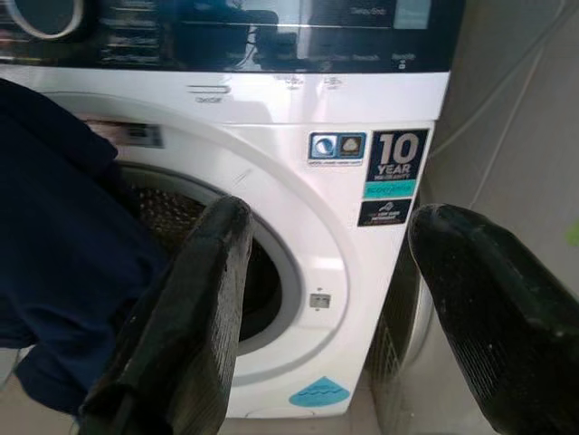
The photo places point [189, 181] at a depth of 34.1 cm.
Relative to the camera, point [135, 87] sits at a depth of 27.3 cm.
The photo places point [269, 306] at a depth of 49.7 cm.
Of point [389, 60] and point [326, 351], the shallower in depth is point [389, 60].
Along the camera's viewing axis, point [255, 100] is 27.6 cm out.
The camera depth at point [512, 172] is 36.5 cm.
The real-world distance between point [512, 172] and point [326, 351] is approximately 32.1 cm.
